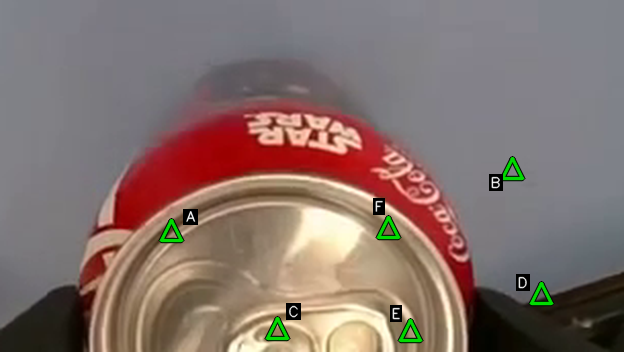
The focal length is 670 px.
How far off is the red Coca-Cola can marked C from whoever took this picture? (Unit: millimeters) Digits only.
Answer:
90
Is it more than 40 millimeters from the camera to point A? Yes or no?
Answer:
yes
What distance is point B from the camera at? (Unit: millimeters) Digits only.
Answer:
190
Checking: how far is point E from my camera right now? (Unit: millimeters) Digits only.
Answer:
91
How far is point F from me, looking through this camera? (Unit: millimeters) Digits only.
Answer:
89
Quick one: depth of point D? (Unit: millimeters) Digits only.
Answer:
202
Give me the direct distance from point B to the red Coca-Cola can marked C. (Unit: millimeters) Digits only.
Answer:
119
